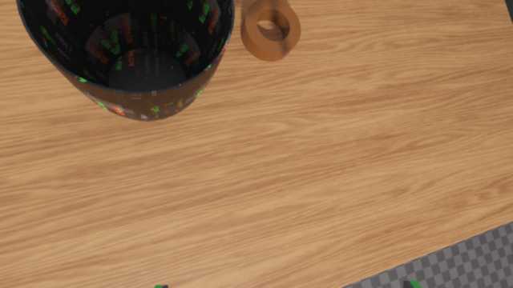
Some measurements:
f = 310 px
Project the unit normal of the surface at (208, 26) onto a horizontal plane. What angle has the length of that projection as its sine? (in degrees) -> 84
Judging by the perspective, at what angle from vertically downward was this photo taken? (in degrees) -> 19
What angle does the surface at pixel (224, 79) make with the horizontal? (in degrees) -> 0
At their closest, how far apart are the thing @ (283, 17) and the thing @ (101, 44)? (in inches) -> 2
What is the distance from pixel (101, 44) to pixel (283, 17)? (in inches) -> 6
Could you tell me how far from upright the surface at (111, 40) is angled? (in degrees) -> 15
